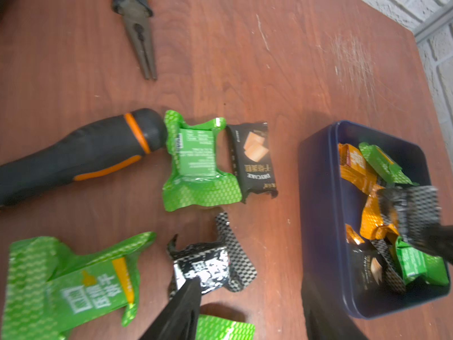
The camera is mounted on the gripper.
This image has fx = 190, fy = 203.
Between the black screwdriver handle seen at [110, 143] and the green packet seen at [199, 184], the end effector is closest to the green packet.
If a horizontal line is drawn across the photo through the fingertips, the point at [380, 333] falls below it.
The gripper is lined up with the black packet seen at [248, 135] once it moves 0.5 cm to the left and 3.1 cm up.
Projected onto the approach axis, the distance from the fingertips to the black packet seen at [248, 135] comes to 14.1 cm.
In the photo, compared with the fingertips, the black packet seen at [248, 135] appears higher.
